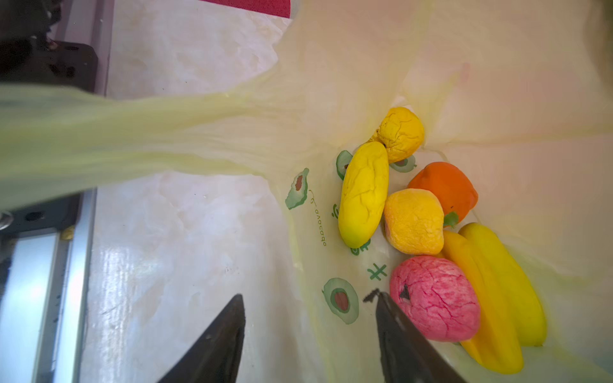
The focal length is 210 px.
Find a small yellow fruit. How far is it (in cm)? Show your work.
Position in the image: (401, 132)
Opposite edges: (383, 120), (415, 151)
Size in the image = √((415 − 383)² + (151 − 120)²) = 45 px
Physical size ≈ 5.5 cm
Depth = focal length × physical size ÷ size in the image = 210 × 5.5 ÷ 45 = 25.7 cm
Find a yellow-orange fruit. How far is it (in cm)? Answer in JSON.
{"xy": [414, 220], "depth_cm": 21.3}
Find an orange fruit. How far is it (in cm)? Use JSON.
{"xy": [444, 189], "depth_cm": 24.4}
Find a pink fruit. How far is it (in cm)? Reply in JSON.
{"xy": [434, 298], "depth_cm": 17.7}
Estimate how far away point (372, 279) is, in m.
0.225
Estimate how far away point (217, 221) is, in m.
0.203
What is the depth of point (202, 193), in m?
0.211
